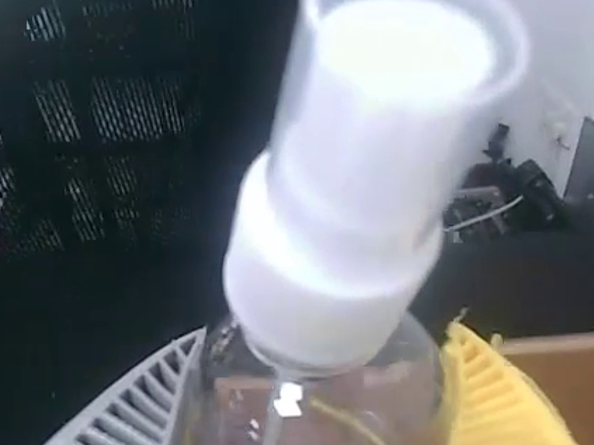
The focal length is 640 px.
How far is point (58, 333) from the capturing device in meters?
0.324

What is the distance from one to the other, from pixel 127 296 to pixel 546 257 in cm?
23.0

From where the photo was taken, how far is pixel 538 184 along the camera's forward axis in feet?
5.391

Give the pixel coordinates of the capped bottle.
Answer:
(347, 240)

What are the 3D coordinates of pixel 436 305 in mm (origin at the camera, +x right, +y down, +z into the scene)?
(72, 43, 327)

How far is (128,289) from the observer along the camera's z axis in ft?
1.150

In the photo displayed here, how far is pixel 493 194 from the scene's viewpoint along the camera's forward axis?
5.450ft

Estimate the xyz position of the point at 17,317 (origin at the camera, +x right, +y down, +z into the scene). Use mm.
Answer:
(-147, 50, 336)

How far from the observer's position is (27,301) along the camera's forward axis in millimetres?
347

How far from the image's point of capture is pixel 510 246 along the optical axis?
1.173ft

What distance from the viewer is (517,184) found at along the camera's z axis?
1.679m

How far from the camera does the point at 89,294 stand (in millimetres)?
350
